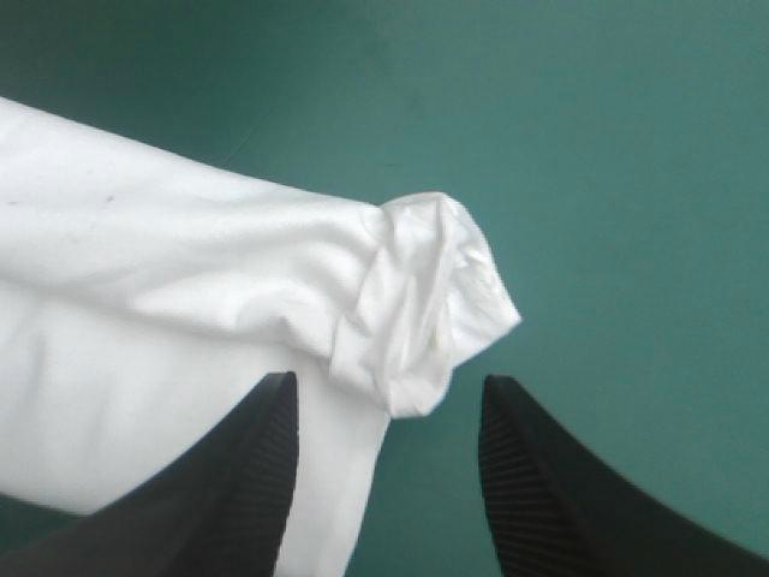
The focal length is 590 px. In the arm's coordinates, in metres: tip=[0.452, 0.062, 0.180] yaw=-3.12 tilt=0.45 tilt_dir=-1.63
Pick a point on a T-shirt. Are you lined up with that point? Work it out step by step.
T-shirt: pixel (422, 311)
Where the gripper would land: (378, 382)
Gap right in the image ≈ 0.012 m
Gap up in the image ≈ 0.022 m
Image right, in the arm's axes = (cos(yaw), sin(yaw)) = (cos(-3.12), sin(-3.12)) = (-1.000, -0.022)
Image up, in the arm's axes = (-sin(yaw), cos(yaw)) = (0.022, -1.000)
Move = gap right × image right + gap up × image up = 0.012 × (-1.000, -0.022) + 0.022 × (0.022, -1.000) = (-0.012, -0.022) m
Goal = tip + move = (0.452, 0.062) + (-0.012, -0.022) = (0.440, 0.040) m
Distance to move = √((-0.012)² + (-0.022)²) = 0.025 m
Lined up (within 0.02 m)? 0.025 ≥ 0.02, so no
